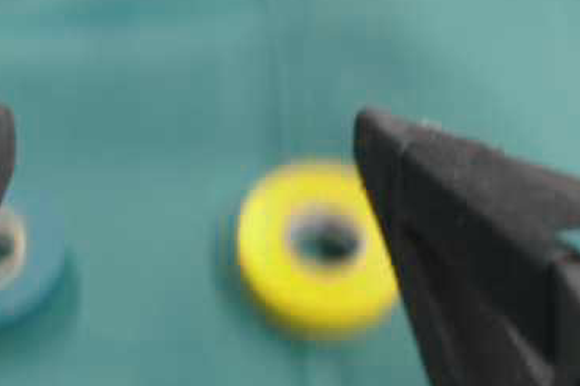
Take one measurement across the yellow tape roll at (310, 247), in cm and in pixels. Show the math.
Actual size ≈ 7.7 cm
Opposite edges: (281, 168), (339, 333)
Size in the image = √((339 - 281)² + (333 - 168)²) = 175 px
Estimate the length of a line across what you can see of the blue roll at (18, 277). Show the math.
Actual size ≈ 5.4 cm
Opposite edges: (1, 328), (41, 209)
Size in the image = √((41 - 1)² + (328 - 209)²) = 126 px
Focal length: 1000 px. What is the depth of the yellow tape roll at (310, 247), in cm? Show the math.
Depth = focal length · actual size / size in the image = 1000 · 7.7 / 175 = 44.0 cm
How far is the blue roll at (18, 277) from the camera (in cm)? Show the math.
Depth = focal length · actual size / size in the image = 1000 · 5.4 / 126 = 42.9 cm
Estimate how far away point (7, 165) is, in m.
0.157
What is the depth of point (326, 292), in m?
0.423
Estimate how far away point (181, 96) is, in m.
0.504
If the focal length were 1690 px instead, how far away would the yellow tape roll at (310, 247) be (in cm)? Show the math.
Depth = focal length · actual size / size in the image = 1690 · 7.7 / 175 = 74.4 cm
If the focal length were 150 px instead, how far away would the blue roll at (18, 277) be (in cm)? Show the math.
Depth = focal length · actual size / size in the image = 150 · 5.4 / 126 = 6.4 cm
